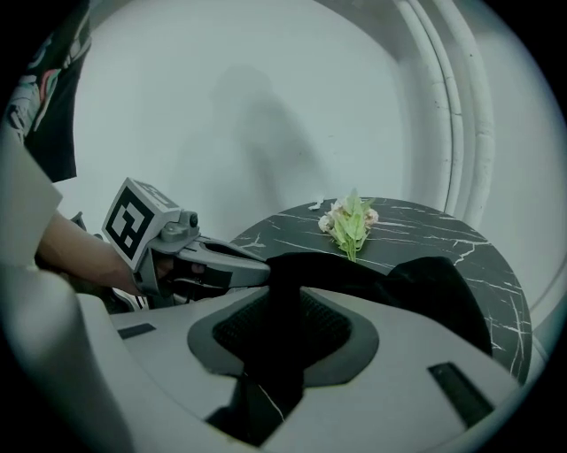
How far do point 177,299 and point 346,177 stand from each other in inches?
28.11

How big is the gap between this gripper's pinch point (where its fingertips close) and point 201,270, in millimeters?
75

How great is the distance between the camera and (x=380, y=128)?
0.523 m

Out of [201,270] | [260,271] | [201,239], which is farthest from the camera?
[201,239]

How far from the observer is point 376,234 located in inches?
12.25

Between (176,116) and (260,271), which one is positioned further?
(176,116)

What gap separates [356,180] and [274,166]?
415 mm

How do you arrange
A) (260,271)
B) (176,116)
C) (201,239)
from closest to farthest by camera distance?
(260,271)
(201,239)
(176,116)

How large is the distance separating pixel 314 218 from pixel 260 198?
0.819 ft

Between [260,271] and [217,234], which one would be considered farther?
[217,234]

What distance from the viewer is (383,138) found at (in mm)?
544

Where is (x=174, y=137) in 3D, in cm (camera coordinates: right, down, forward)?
(-43.7, -34.6, 39.8)

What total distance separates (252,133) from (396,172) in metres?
0.814

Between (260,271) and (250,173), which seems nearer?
(260,271)

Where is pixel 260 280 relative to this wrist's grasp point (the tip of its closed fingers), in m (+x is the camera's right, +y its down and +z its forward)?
(-0.019, 0.013, 0.038)

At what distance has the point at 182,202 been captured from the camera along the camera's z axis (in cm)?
50.7

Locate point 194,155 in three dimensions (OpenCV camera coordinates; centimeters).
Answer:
(-36.0, -27.6, 45.2)

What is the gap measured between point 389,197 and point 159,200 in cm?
96.8

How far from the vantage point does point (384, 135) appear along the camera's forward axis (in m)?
0.539

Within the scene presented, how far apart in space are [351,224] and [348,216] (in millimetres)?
40

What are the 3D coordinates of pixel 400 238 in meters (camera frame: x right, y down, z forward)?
(0.292, 0.039, 0.270)

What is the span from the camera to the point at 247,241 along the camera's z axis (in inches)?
16.64

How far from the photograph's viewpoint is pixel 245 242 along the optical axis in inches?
16.35

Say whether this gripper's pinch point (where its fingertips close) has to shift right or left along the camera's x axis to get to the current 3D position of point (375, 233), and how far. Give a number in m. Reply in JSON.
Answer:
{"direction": "right", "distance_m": 0.251}

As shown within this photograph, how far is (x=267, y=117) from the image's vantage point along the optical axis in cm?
45.6

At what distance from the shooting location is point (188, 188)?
496mm
